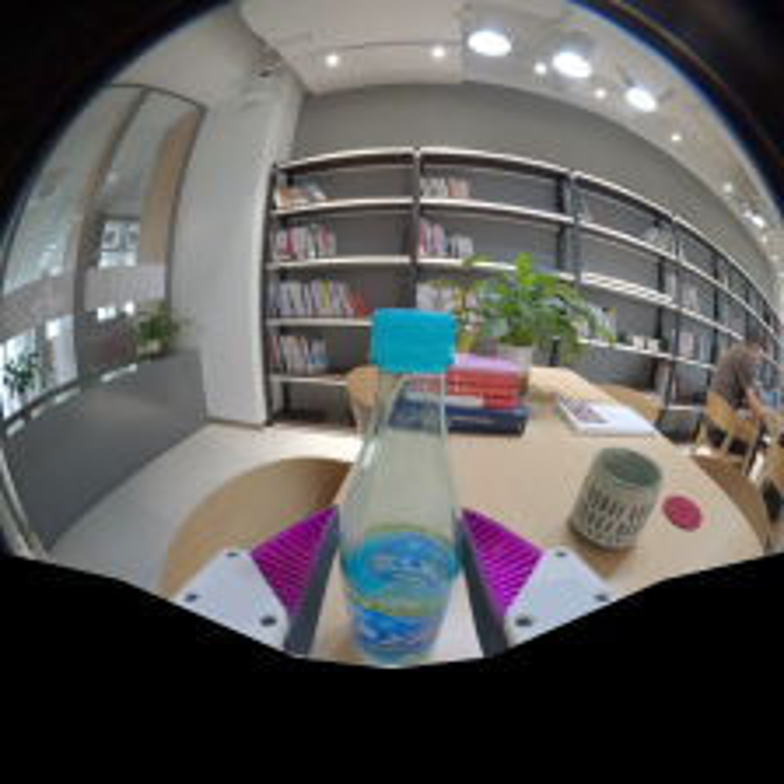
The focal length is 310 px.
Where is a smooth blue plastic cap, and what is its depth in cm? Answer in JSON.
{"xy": [400, 341], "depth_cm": 10.3}
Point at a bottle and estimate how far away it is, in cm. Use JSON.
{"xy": [400, 512], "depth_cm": 11.4}
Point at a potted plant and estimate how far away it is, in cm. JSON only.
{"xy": [523, 309], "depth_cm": 62.4}
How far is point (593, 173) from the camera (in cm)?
156.3
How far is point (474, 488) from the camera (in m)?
0.377
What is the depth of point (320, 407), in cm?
256.5
